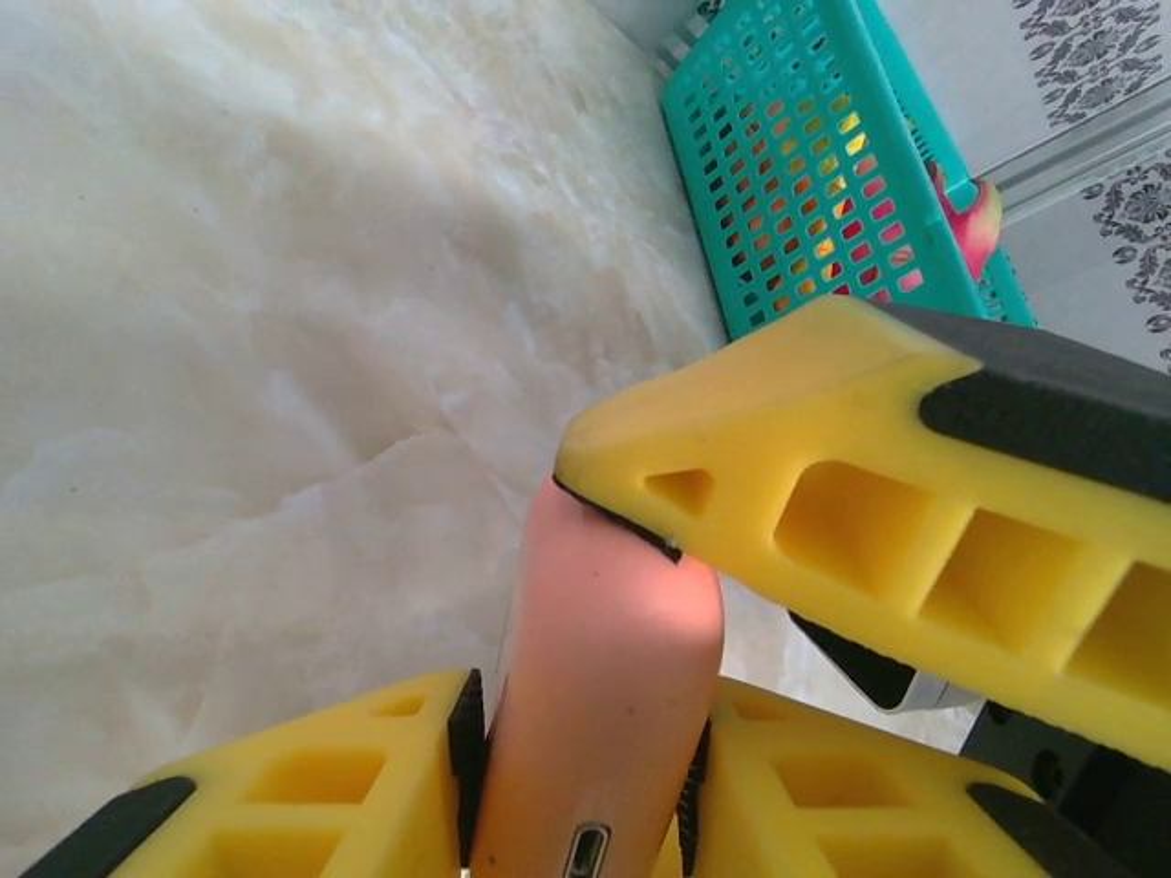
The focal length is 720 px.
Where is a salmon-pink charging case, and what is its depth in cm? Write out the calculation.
Pixel: (615, 648)
Endpoints: (505, 677), (709, 712)
Apparent size = √((709 − 505)² + (712 − 677)²) = 207 px
Actual size ≈ 2.1 cm
Depth = focal length × actual size ÷ apparent size = 720 × 2.1 ÷ 207 = 7.3 cm
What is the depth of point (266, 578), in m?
0.133
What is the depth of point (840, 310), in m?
0.078
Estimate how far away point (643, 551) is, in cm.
7.1
